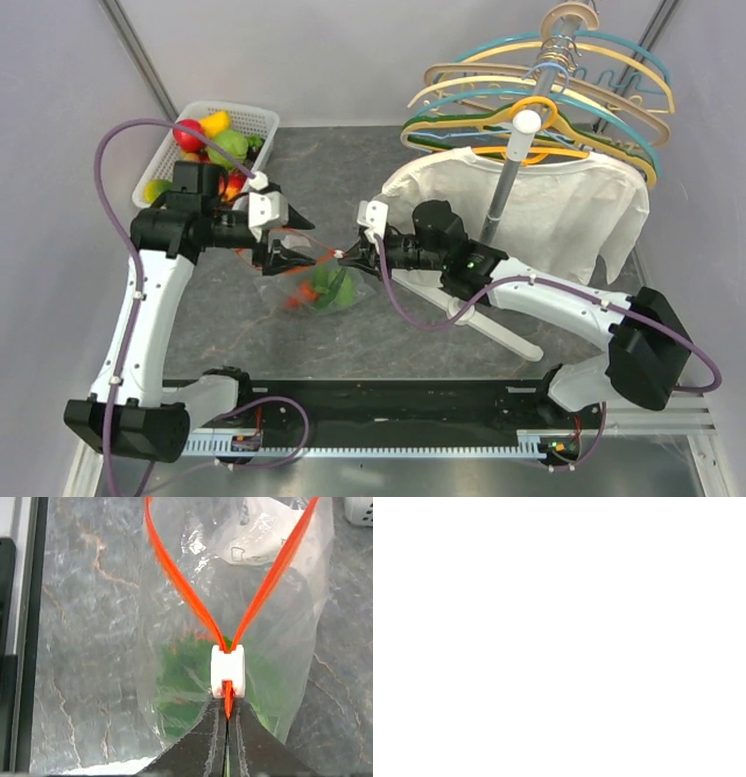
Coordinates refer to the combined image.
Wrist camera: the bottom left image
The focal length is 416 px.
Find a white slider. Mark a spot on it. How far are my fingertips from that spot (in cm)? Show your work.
Where the fingertips would meet: pixel (229, 703), depth ≈ 14.9 cm
White slider: pixel (228, 670), depth ≈ 12.6 cm
Ahead = object depth − fingertip depth = 12.6 − 14.9 = -2.3 cm
Right of the fingertips ≈ 0.0 cm
Down from the fingertips ≈ -1.3 cm
Total distance = √(ahead² + right² + down²) = √((-2.3)² + 0.0² + (-1.3)²) = 2.6 cm
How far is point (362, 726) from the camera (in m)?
0.39
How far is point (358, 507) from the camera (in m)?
0.47
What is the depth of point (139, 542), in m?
0.48
